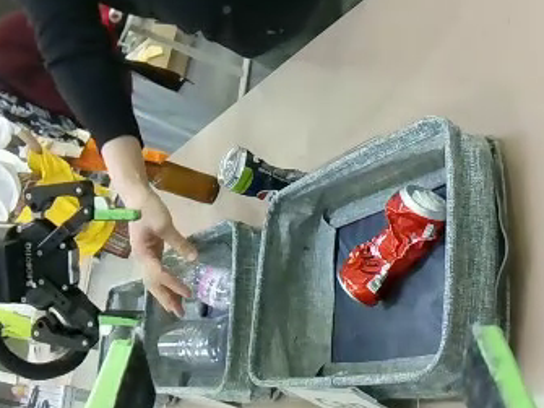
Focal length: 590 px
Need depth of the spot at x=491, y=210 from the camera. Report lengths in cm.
44.9 cm
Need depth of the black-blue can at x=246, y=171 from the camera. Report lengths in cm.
68.8 cm
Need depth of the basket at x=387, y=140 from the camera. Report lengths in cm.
52.6 cm
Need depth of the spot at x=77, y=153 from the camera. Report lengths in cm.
272.6 cm
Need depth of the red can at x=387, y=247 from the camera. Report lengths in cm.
54.6 cm
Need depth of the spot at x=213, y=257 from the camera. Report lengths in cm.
87.4 cm
